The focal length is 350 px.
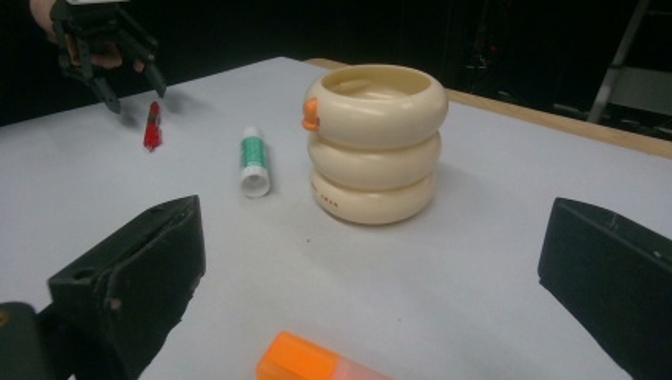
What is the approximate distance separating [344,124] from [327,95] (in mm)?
24

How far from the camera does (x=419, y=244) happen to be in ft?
0.817

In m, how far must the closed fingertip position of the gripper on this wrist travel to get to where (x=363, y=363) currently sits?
0.108

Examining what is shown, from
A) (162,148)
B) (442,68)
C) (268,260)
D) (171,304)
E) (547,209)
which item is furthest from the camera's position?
(442,68)

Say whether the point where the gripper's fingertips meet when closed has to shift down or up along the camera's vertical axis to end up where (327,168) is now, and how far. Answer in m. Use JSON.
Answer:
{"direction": "up", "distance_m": 0.021}

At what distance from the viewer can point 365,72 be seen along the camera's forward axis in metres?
0.282

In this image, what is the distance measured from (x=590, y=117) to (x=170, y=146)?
169.5 cm

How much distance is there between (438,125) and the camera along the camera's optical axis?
0.233m

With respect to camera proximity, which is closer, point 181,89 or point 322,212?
point 322,212

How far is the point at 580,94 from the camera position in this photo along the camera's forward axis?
1.547 meters

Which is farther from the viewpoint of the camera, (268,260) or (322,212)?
(322,212)

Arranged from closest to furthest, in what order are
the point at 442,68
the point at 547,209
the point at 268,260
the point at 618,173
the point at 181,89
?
the point at 268,260 → the point at 547,209 → the point at 618,173 → the point at 181,89 → the point at 442,68

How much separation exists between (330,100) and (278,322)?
140mm

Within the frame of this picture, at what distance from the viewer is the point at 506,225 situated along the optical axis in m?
0.262

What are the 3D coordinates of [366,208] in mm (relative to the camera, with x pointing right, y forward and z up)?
(23, 249, -13)

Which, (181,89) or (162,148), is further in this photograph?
(181,89)

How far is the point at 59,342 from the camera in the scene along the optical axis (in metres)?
0.055

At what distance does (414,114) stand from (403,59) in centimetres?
146.4

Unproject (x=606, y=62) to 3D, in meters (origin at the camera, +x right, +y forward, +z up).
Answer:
(1.098, 1.387, 0.516)

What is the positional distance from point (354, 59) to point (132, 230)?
170.8 cm

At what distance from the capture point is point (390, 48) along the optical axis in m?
1.551

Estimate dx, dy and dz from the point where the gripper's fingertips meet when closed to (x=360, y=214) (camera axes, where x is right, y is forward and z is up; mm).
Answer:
(9, 140, -12)

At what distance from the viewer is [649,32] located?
4.147 ft

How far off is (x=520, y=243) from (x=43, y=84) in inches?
25.06

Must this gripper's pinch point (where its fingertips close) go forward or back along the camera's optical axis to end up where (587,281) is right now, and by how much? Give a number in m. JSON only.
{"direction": "back", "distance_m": 0.038}

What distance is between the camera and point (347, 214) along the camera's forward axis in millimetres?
256

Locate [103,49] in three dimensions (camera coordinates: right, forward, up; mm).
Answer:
(-285, 420, 172)
